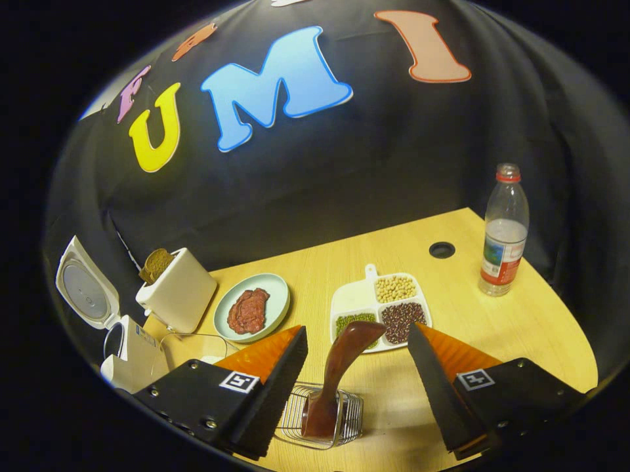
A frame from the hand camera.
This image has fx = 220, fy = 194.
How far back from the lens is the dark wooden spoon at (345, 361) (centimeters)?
It's roughly 12.4 centimeters from the lens.
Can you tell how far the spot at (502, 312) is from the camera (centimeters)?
18.4 centimeters, roughly.
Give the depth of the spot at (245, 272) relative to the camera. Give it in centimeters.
Somewhere near 55.8 centimeters.
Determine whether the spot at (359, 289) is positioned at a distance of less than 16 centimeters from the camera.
No.
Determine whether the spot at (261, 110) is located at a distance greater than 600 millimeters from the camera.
No.
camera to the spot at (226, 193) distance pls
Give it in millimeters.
Depth: 468 millimeters.
